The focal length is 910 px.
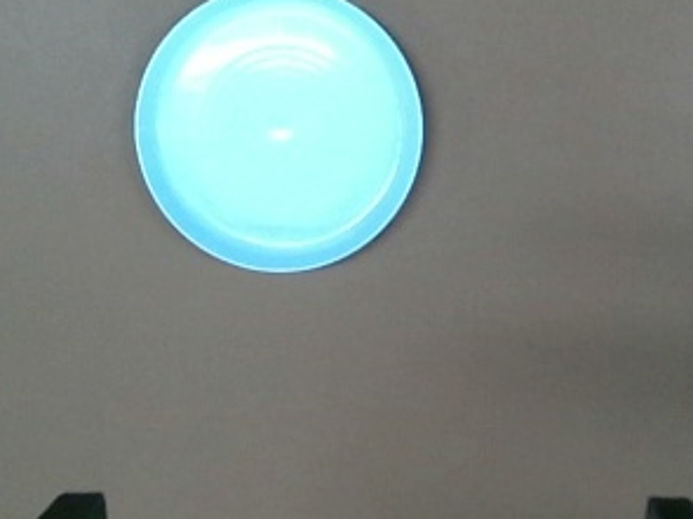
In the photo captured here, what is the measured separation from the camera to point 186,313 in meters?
0.632

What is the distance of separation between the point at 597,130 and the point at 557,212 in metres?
0.061

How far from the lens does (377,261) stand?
0.615m

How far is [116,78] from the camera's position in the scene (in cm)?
61.1

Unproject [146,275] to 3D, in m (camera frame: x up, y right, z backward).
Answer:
(-0.010, -0.133, -0.630)

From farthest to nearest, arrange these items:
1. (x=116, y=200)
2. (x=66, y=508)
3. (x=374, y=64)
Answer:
(x=116, y=200) → (x=374, y=64) → (x=66, y=508)

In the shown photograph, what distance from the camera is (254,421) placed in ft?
2.097

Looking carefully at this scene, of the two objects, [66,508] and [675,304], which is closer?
[66,508]

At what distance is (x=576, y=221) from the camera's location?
23.60 inches

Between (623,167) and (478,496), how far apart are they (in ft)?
0.810

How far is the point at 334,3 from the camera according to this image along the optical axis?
57.6cm

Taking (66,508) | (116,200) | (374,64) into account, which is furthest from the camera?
(116,200)

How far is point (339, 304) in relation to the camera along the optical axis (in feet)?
2.040

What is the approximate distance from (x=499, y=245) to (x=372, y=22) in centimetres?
16.9

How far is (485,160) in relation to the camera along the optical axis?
1.964 feet

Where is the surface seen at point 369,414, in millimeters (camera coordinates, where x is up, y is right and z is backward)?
(-105, 17, -632)

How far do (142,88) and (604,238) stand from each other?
1.045 ft

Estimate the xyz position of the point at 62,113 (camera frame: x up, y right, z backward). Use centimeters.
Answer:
(9.8, -18.7, -61.8)

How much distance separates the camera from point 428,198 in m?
0.605

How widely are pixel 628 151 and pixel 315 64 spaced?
8.44 inches

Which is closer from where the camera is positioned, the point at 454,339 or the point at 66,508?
the point at 66,508

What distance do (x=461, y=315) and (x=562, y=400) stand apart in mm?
91

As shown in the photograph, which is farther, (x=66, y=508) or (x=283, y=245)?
(x=283, y=245)
